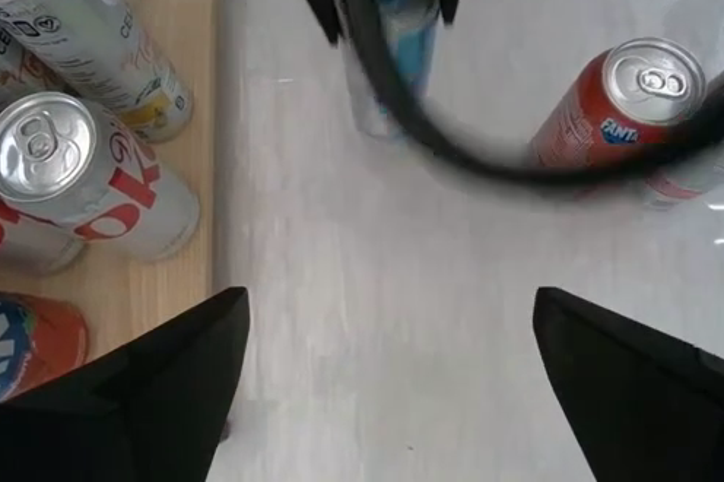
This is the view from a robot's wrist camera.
(1) In 3D, how far are the fingertips from the silver-topped can seen at [72, 170], in cm? Answer in a sentence.
Solution: The silver-topped can seen at [72, 170] lies roughly 17.1cm from the fingertips.
(2) Could you work out how far sideways the hand must move to line up with the silver lid seen at [653, 73], in cm? Answer in a sentence.
Solution: I need to move sideways to line up with the silver lid seen at [653, 73], and the move is 15.7cm right.
(3) I need the approach-axis distance from the fingertips to the silver lid seen at [653, 73]. Use cm. Answer in a sentence.
Solution: In the gripper's forward direction, the gap from the tips to the silver lid seen at [653, 73] measures 17.2cm.
(4) Going by the picture from the wrist, should the gripper shift up or shift down to point at the silver lid seen at [653, 73]? Answer in a sentence.
Solution: To line up on the silver lid seen at [653, 73], the camera view shows the gripper should go up.
